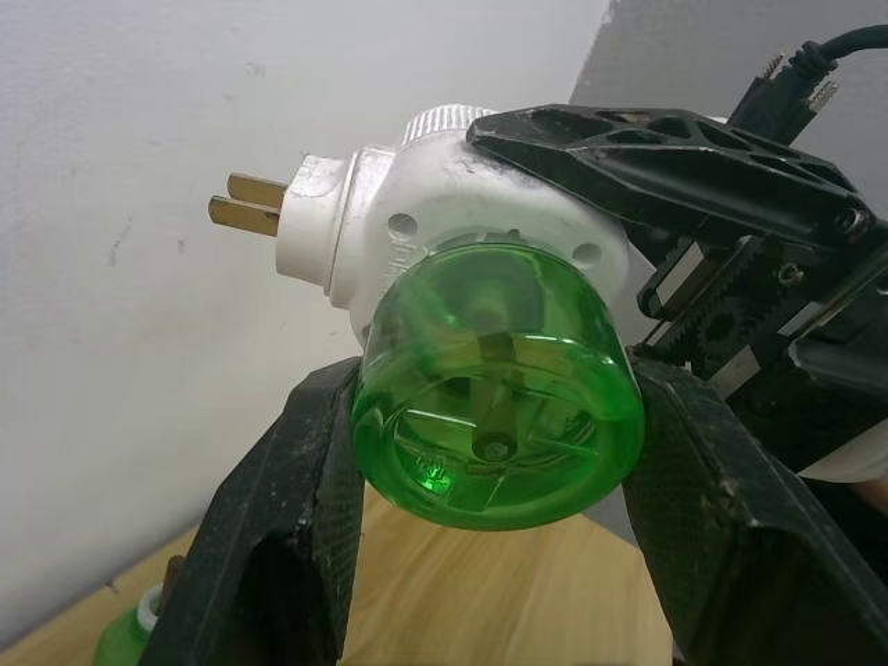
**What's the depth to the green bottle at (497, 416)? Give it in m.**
0.076 meters

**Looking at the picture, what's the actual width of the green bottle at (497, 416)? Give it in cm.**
3.7 centimeters

